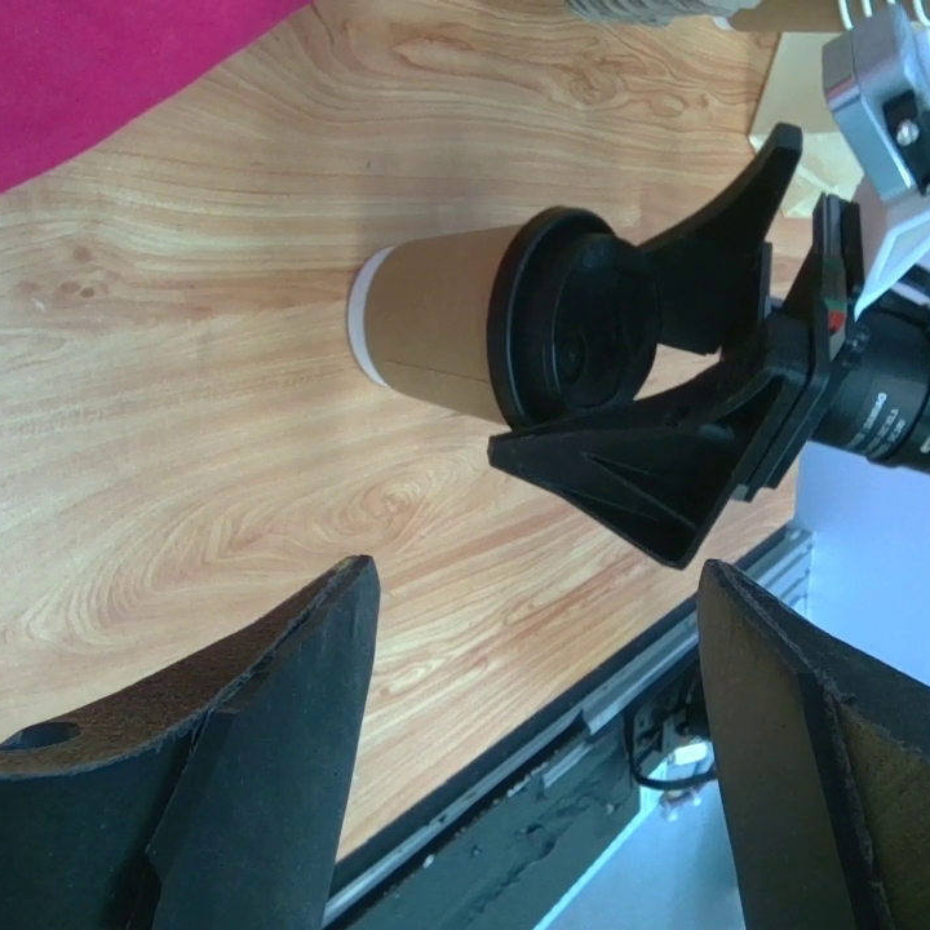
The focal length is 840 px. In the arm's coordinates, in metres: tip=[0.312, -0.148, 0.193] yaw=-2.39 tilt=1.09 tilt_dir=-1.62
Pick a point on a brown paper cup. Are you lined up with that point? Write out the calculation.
Brown paper cup: at (441, 339)
Going straight down, the gripper lands at: (50, 454)
Offset right in the picture ≈ 0.114 m
Offset up in the picture ≈ 0.033 m
Picture right, in the arm's axes = (cos(yaw), sin(yaw)) = (cos(-2.39), sin(-2.39)) = (-0.731, -0.683)
Picture up, in the arm's axes = (-sin(yaw), cos(yaw)) = (0.683, -0.731)
Move = offset right × picture right + offset up × picture up = 0.114 × (-0.731, -0.683) + 0.033 × (0.683, -0.731) = (-0.061, -0.102) m
New position = tip + move = (0.312, -0.148) + (-0.061, -0.102) = (0.251, -0.250) m
Length of the move = √((-0.061)² + (-0.102)²) = 0.119 m
Lined up (within 0.02 m)? 0.119 ≥ 0.02, so no
